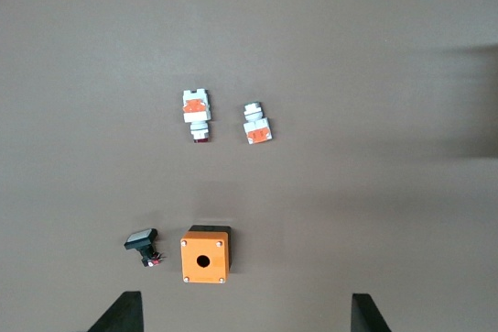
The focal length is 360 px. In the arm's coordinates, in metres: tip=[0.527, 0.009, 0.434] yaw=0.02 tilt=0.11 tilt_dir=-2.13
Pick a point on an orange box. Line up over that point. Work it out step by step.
Orange box: at (206, 255)
Spot straight below the gripper: (279, 168)
Gap right in the picture ≈ -0.118 m
Gap up in the picture ≈ -0.133 m
Picture right, in the arm's axes = (cos(yaw), sin(yaw)) = (cos(0.02), sin(0.02)) = (1.000, 0.020)
Picture up, in the arm's axes = (-sin(yaw), cos(yaw)) = (-0.020, 1.000)
Move = gap right · picture right + gap up · picture up = -0.118 · (1.000, 0.020) + (-0.133) · (-0.020, 1.000) = (-0.115, -0.135) m
Target = tip + move = (0.527, 0.009) + (-0.115, -0.135) = (0.412, -0.126) m
Distance to move = √((-0.115)² + (-0.135)²) = 0.177 m
Lined up to begin with (within 0.02 m)? 0.177 ≥ 0.02, so no
